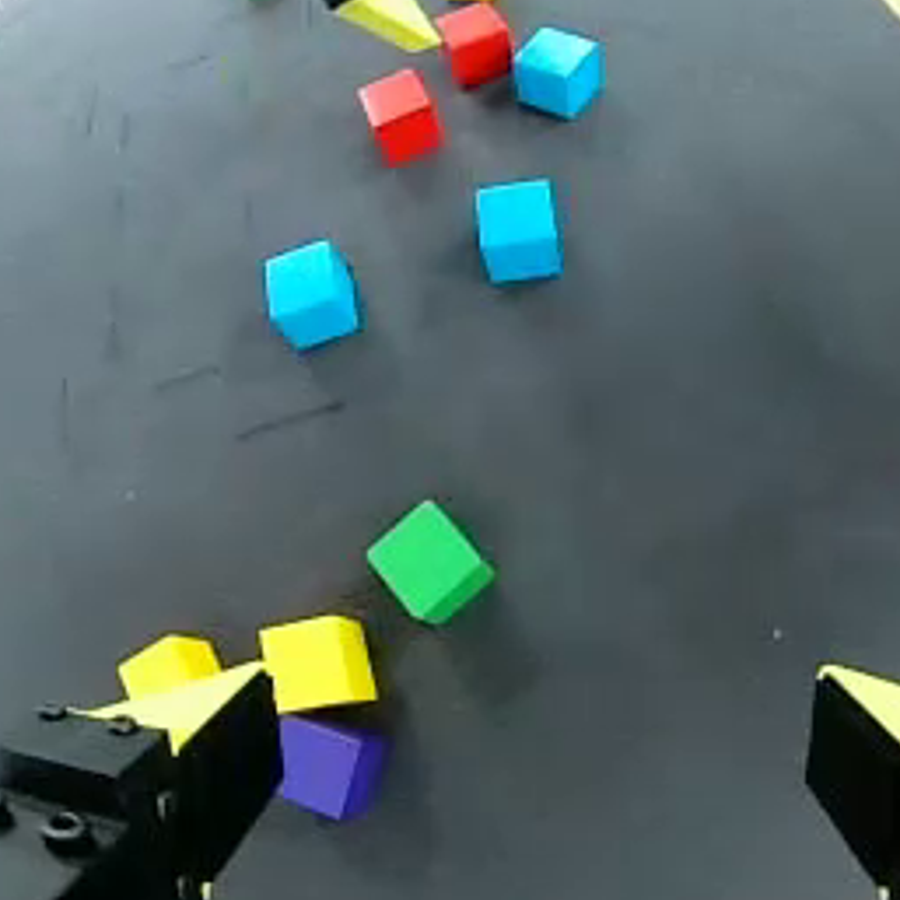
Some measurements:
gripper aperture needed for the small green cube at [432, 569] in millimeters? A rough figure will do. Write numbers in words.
thirty-one millimetres
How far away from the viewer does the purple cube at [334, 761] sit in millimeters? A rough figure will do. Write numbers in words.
two hundred twenty-three millimetres
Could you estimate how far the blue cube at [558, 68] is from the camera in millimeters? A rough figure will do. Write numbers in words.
three hundred nineteen millimetres
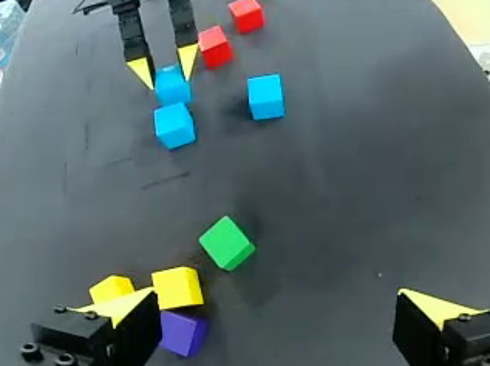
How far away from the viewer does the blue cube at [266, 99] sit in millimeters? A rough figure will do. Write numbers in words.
two hundred eighty-nine millimetres
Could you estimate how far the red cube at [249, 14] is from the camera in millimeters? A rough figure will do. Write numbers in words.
three hundred thirty-six millimetres
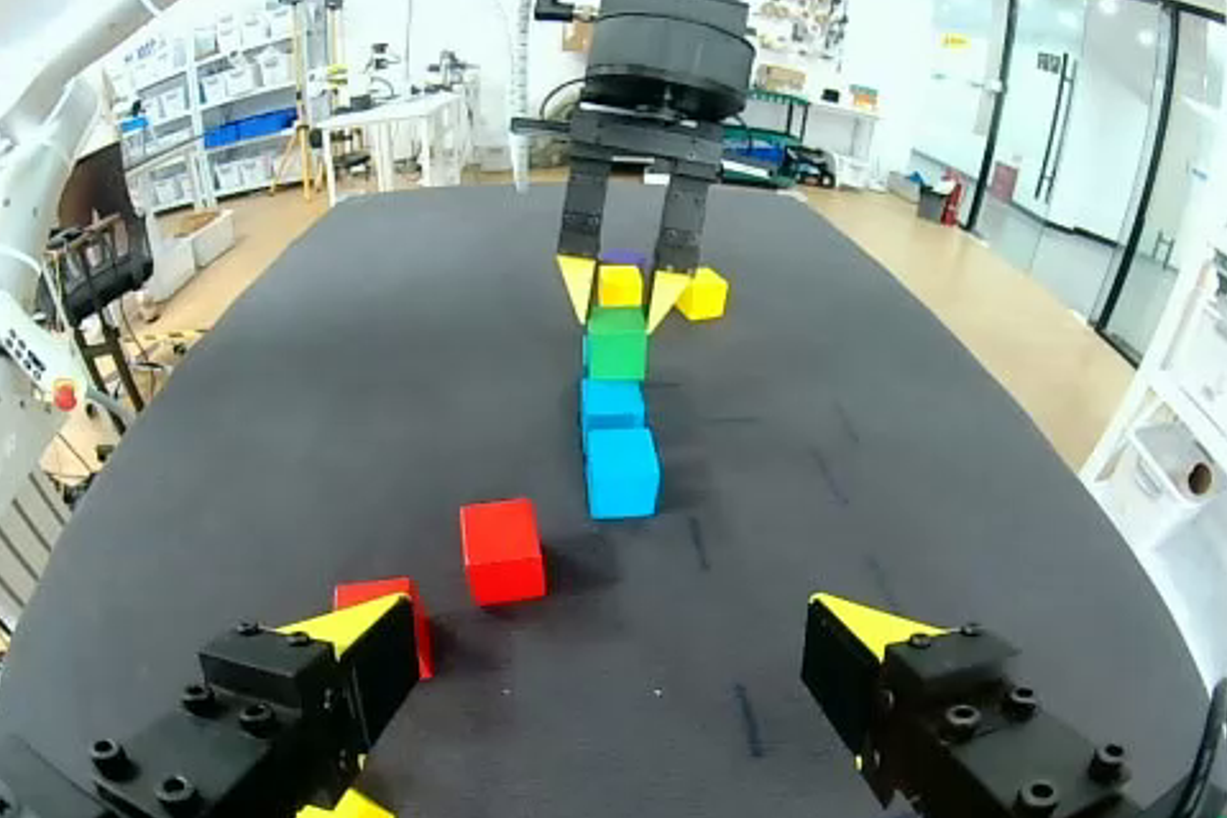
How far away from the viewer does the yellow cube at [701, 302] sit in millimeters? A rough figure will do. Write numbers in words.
four hundred four millimetres
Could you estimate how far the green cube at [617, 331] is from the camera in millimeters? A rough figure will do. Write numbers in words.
two hundred seventy-three millimetres
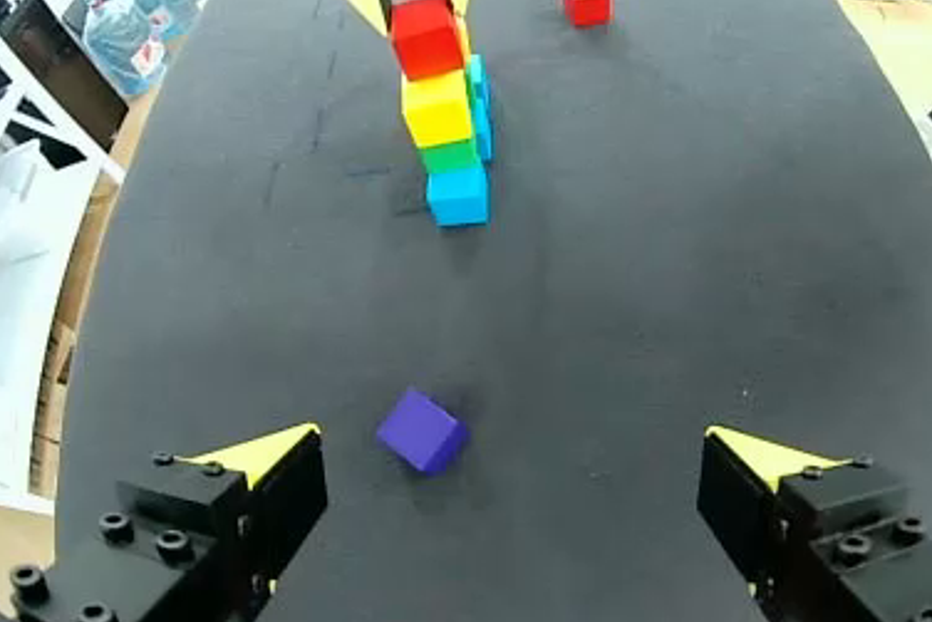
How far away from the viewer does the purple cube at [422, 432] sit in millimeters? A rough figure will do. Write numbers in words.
two hundred thirty-five millimetres
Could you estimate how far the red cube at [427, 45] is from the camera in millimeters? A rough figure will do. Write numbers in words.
two hundred thirty-seven millimetres
